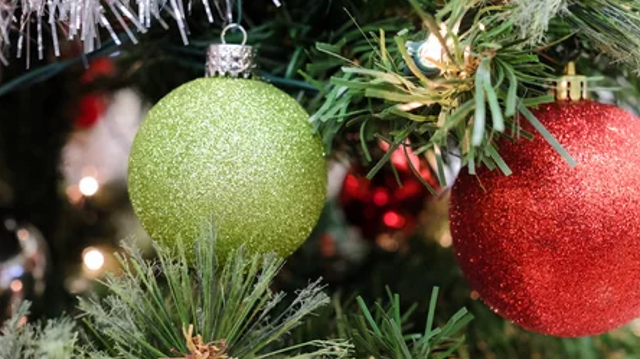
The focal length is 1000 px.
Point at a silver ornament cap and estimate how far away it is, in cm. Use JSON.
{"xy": [231, 58], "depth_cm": 34.7}
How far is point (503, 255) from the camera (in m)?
0.339
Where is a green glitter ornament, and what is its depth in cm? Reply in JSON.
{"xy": [228, 162], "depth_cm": 32.1}
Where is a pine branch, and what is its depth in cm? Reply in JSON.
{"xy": [215, 348], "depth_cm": 30.5}
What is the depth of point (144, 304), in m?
0.313
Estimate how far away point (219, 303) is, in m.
0.315
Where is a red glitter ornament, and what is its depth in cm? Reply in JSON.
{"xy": [574, 224], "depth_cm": 32.9}
